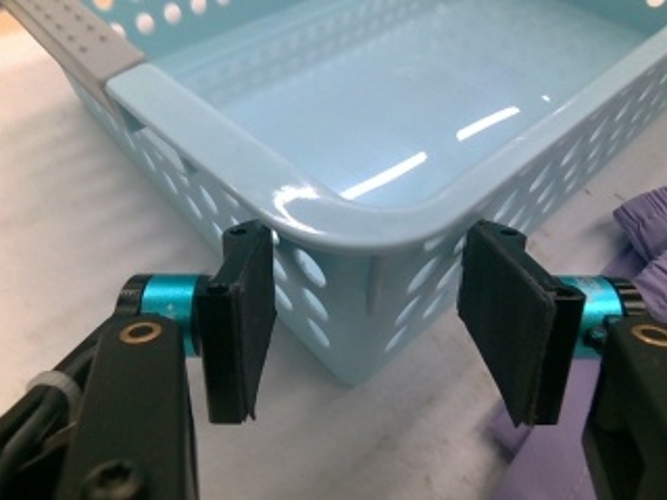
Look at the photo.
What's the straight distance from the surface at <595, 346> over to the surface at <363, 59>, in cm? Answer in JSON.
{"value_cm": 20.4}

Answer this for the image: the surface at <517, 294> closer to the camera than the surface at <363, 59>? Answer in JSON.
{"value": true}

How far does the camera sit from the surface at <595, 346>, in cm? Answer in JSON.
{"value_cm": 7.5}

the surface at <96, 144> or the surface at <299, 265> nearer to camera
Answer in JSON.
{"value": "surface at <299, 265>"}

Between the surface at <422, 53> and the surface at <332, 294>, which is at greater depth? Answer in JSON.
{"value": "surface at <422, 53>"}

